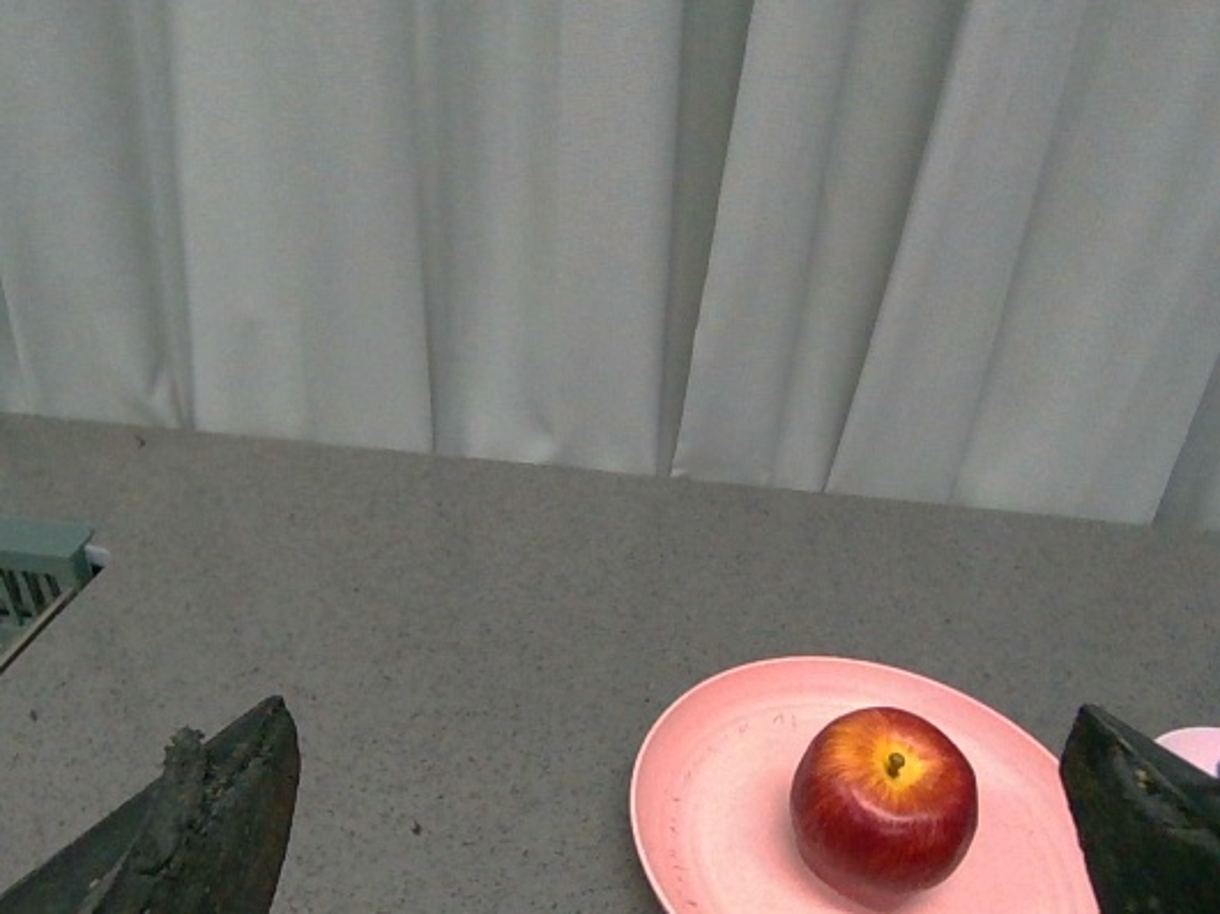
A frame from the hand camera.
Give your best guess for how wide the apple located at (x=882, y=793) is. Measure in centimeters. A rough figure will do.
Approximately 8 cm

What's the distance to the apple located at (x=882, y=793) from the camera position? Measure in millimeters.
Approximately 382 mm

